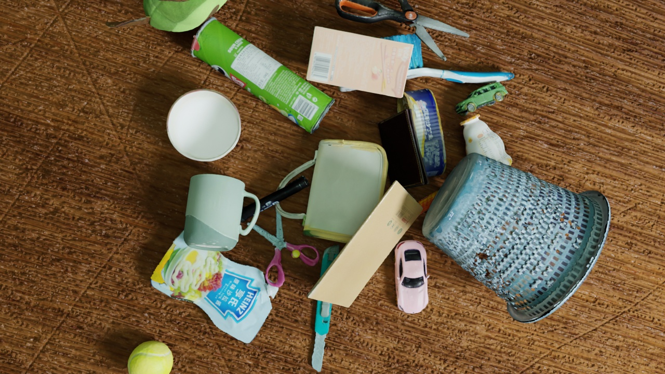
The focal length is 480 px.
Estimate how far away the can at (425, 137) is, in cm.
78.9
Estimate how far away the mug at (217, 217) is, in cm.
73.8
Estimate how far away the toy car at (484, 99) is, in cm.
81.8
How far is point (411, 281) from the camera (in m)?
0.775
